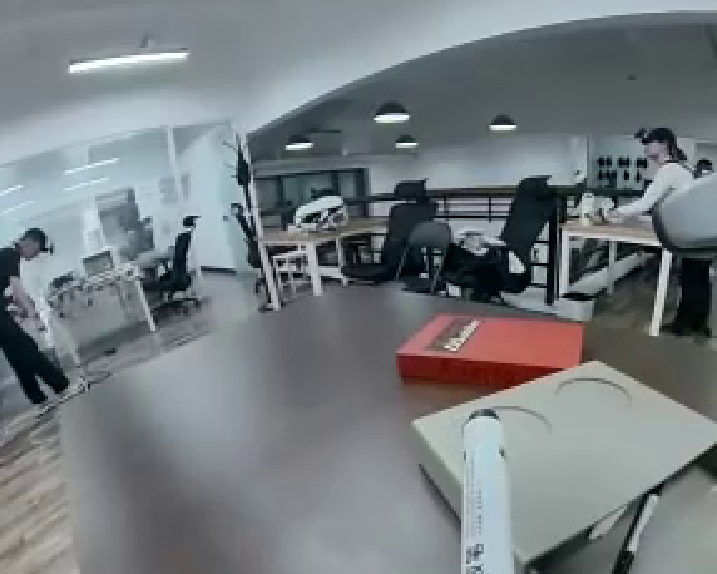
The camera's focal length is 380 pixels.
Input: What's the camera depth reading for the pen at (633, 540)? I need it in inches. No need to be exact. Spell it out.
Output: Seven inches
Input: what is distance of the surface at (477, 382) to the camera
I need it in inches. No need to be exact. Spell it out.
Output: Eighteen inches
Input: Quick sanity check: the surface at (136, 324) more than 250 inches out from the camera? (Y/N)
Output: N
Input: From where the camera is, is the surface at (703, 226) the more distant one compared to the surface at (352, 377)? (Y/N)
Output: N
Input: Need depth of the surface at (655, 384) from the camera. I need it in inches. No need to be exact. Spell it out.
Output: Fifteen inches
